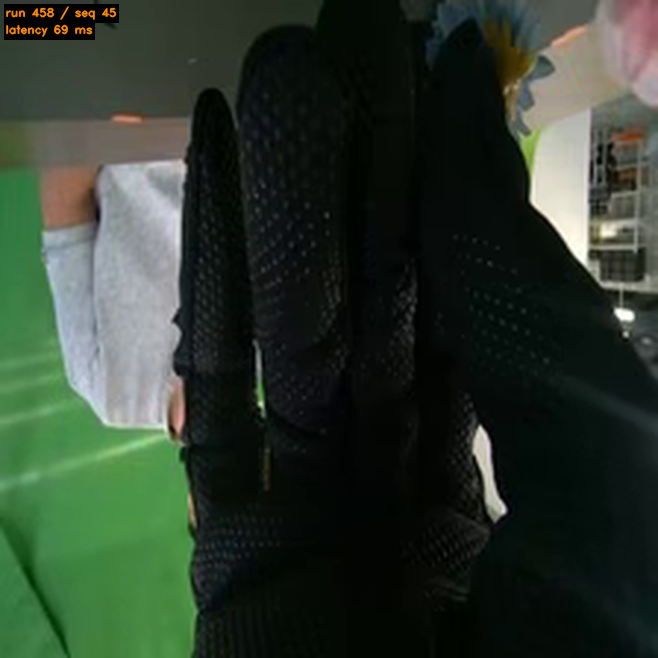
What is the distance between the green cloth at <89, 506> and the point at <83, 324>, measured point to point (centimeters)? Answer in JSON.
{"estimate_cm": 60.9}
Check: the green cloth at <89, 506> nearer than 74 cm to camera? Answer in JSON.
{"estimate": false}
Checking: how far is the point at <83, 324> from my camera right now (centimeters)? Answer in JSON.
{"estimate_cm": 68.3}
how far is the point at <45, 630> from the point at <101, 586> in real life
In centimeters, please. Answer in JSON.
{"estimate_cm": 16.0}
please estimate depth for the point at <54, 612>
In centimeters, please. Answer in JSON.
{"estimate_cm": 109.5}
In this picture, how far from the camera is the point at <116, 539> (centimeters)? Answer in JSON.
{"estimate_cm": 113.8}
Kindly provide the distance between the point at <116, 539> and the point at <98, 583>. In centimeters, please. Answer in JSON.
{"estimate_cm": 10.2}
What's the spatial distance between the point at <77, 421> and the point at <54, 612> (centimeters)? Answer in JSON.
{"estimate_cm": 38.8}
